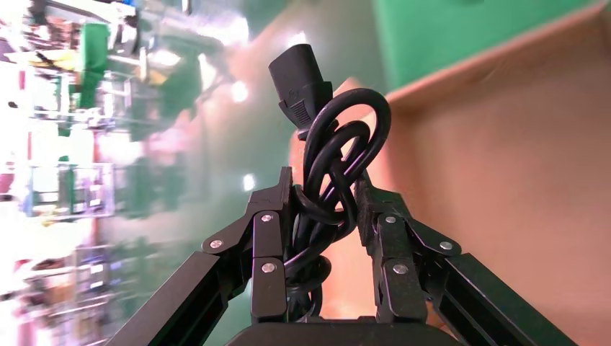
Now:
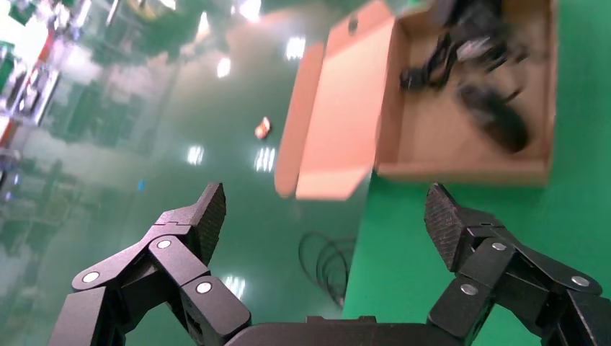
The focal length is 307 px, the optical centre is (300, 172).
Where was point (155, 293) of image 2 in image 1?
on the gripper
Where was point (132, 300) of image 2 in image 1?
on the gripper
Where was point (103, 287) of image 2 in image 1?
on the gripper
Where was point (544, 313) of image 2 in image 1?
on the gripper
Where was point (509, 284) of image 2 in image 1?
on the gripper
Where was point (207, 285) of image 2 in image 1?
on the gripper
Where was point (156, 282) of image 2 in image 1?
on the gripper
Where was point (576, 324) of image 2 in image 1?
on the gripper
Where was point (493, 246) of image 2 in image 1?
on the gripper
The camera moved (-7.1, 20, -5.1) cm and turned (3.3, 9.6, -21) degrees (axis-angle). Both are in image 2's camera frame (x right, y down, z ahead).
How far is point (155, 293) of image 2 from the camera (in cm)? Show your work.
Match in image 1: it moves with the camera, so can't triangulate
Estimated depth ≈ 10.5 cm
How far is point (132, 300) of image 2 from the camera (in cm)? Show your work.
Match in image 1: it moves with the camera, so can't triangulate
Estimated depth ≈ 9.9 cm
